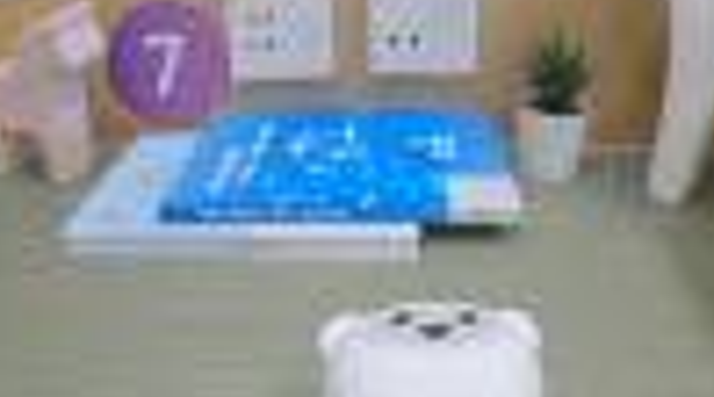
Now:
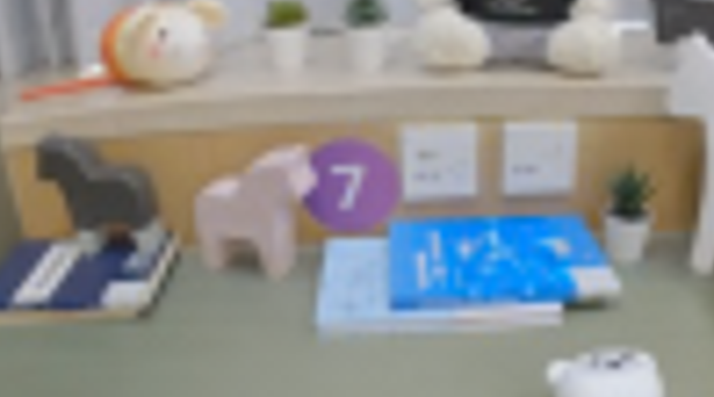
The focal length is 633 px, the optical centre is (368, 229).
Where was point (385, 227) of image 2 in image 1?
[209, 118]
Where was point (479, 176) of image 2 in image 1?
[336, 48]
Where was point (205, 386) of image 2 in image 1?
out of view
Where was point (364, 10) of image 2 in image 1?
out of view
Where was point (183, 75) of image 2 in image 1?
out of view
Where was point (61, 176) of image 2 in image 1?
out of view
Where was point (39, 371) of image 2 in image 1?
out of view
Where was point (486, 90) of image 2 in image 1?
out of view
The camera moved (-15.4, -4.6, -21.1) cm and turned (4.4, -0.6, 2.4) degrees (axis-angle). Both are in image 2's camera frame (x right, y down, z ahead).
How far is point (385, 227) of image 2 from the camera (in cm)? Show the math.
Same point in image 1: (209, 118)
Lens distortion: small
Without the rotation = (209, 118) rotated by (-4.4, 0.6, -2.4) degrees = (214, 174)
Disparity in x = 214 - 385 = -171 px
Pixels from centre = 214 - 368 = -154 px
Depth = (focal length * move right - pixels from centre * move ahead) / disparity = (633 * (-15.4) - (-154) * (-21.1)) / (-171) = (-9748.2 - 3249.4) / (-171) = -12997.6 / (-171) = 76.0 cm
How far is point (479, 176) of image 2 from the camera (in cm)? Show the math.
Same point in image 1: (336, 48)
Lens distortion: small
Without the rotation = (336, 48) rotated by (-4.4, 0.6, -2.4) degrees = (337, 101)
Disparity in x = 337 - 479 = -142 px
Pixels from centre = 337 - 368 = -31 px
Depth = (focal length * move right - pixels from centre * move ahead) / disparity = (633 * (-15.4) - (-31) * (-21.1)) / (-142) = (-9748.2 - 654.1) / (-142) = -10402.3 / (-142) = 73.3 cm
